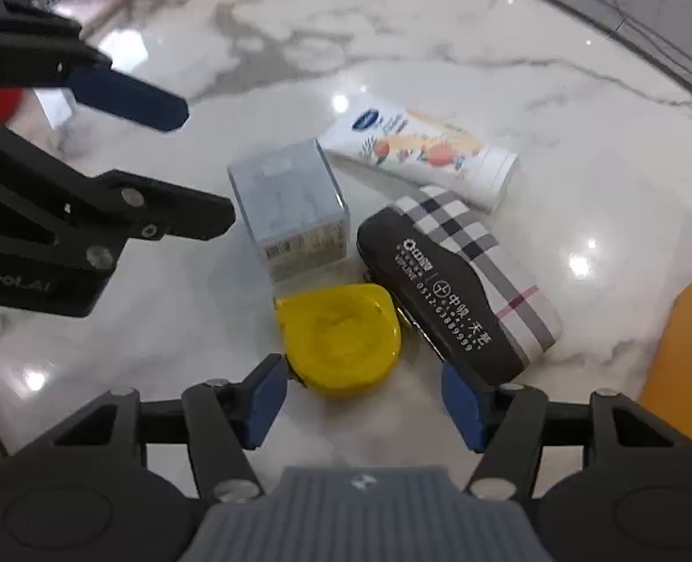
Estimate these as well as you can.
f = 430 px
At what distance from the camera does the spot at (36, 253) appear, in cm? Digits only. 7.8
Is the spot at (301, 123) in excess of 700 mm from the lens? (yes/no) No
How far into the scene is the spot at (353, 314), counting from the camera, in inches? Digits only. 7.6
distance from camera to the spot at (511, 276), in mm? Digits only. 203
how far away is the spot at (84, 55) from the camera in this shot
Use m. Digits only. 0.128
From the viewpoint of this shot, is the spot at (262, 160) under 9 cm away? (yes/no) No
